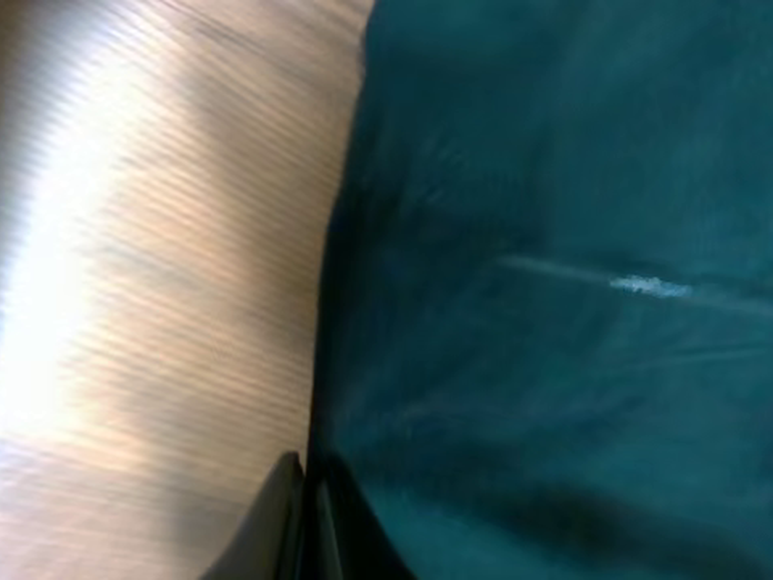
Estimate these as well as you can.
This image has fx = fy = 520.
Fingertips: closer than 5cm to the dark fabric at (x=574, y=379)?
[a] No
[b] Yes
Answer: [a]
